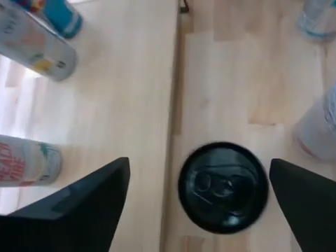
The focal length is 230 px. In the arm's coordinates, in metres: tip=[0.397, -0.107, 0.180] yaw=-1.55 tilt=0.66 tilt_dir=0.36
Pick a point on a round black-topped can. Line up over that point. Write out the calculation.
Round black-topped can: at (223, 187)
Going straight down, the gripper lands at: (209, 172)
Error right in the picture: about 0.008 m
Error up in the picture: about -0.009 m
Picture right, in the arm's axes = (cos(yaw), sin(yaw)) = (cos(-1.55), sin(-1.55)) = (0.021, -1.000)
Picture up, in the arm's axes = (-sin(yaw), cos(yaw)) = (1.000, 0.021)
Move = error right * picture right + error up * picture up = 0.008 * (0.021, -1.000) + (-0.009) * (1.000, 0.021) = (-0.009, -0.008) m
Target = tip + move = (0.397, -0.107) + (-0.009, -0.008) = (0.388, -0.115) m
Length of the move = sqrt((-0.009)^2 + (-0.008)^2) = 0.012 m
Lined up to begin with (within 0.02 m)? 0.012 < 0.02, so yes
